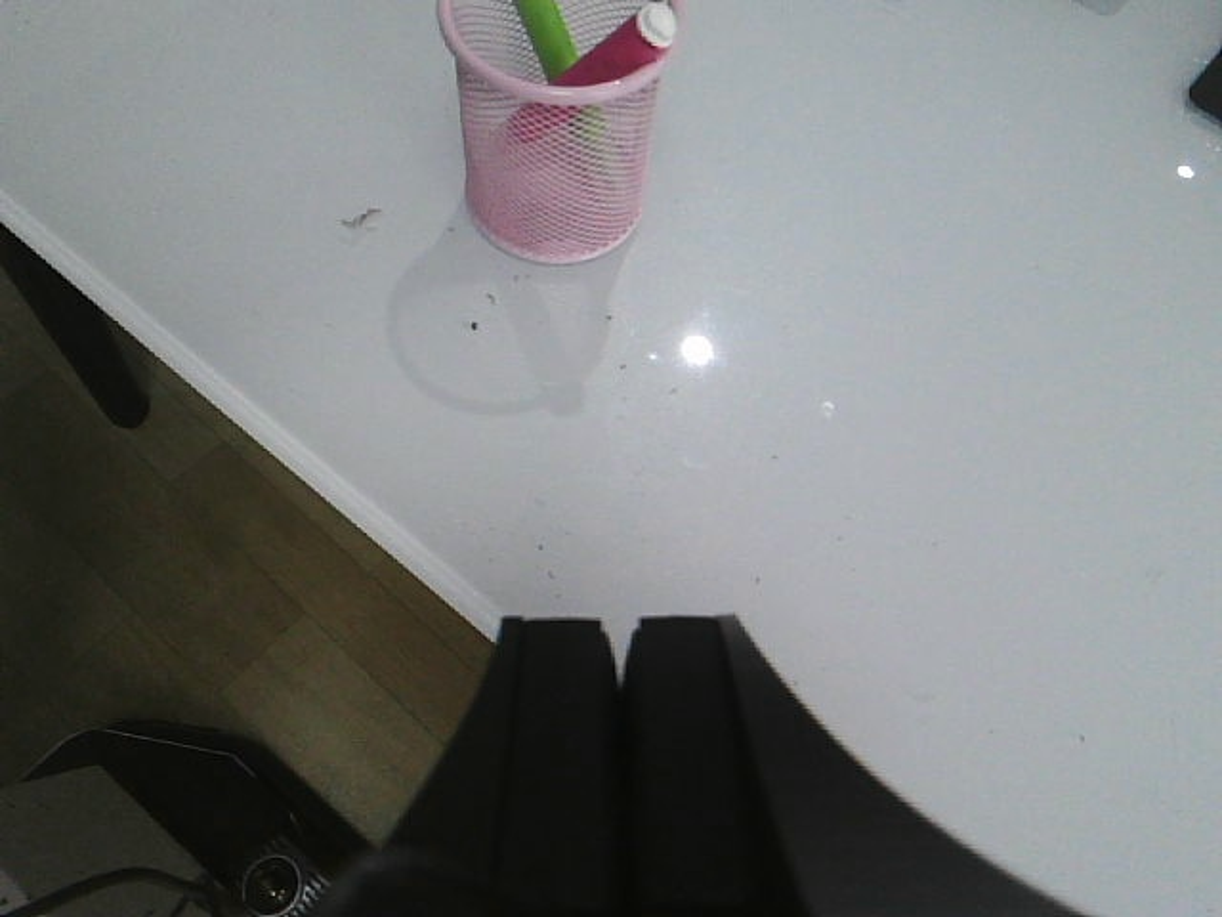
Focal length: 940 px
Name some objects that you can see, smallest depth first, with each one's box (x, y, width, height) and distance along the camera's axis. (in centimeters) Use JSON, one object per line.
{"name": "red marker", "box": [508, 2, 170, 141], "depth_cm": 33.0}
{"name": "pink mesh pen holder", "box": [437, 0, 231, 264], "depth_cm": 36.5}
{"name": "black plastic object", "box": [1188, 52, 34, 70], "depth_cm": 49.1}
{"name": "black plastic object", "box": [27, 722, 343, 172], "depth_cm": 95.3}

